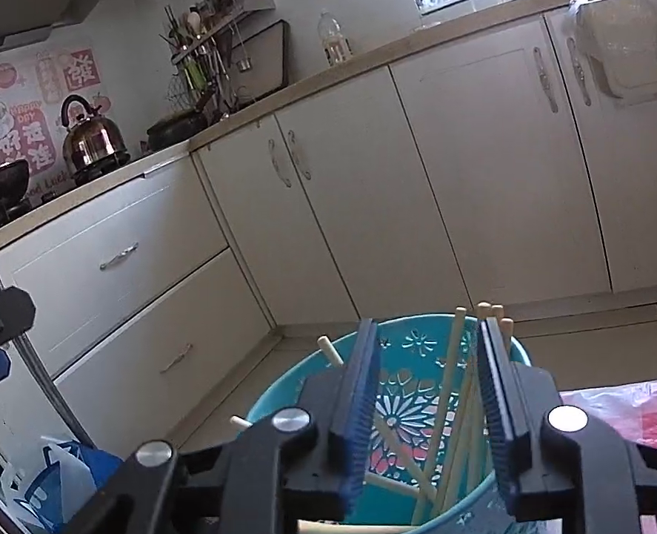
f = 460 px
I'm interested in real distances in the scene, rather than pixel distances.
The spot at [355, 273] and the spot at [329, 217] sit about 0.2 m from each other.
The distance between the lens and the spot at [329, 217] is 1.3 m.
Checking the spot at [256, 30] against the spot at [355, 273], the farther from the camera turns out to be the spot at [256, 30].
In camera coordinates, the spot at [380, 27] has a depth of 1.4 m.
The distance between the camera and the spot at [302, 311] comes out to 1.5 m.
